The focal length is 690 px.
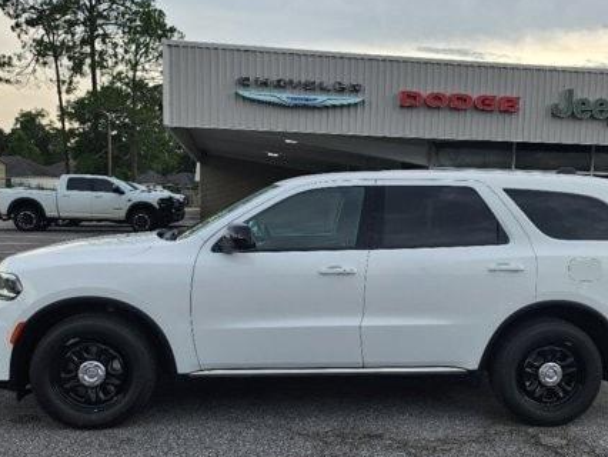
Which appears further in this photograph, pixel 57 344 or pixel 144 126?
pixel 144 126

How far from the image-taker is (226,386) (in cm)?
551

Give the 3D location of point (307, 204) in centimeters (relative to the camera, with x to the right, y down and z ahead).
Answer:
(3, -16, 473)

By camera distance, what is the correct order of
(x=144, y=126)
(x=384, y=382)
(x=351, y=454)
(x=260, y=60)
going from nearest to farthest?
(x=351, y=454) < (x=384, y=382) < (x=260, y=60) < (x=144, y=126)

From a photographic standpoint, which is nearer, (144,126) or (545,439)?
(545,439)

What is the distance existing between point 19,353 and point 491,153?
55.6ft

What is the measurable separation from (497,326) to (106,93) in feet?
147

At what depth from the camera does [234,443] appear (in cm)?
433

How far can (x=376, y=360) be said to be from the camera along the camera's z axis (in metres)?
4.55

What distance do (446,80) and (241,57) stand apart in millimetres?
5405

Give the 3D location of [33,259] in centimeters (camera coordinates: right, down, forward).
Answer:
(-177, 20, 457)

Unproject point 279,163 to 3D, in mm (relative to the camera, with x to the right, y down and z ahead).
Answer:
(-1088, -2850, 30551)

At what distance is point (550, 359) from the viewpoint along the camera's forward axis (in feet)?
15.2

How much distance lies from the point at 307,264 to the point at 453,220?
42.3 inches

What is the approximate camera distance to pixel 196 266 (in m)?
4.50

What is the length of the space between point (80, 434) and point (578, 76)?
58.7 feet

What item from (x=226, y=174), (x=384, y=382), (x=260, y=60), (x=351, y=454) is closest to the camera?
(x=351, y=454)

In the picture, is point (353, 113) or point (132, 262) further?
point (353, 113)

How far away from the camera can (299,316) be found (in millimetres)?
4504

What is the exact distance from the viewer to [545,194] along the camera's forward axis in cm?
479

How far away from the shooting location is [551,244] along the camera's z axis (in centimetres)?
464

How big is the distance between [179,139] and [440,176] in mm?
17981

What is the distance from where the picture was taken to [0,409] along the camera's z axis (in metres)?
4.98
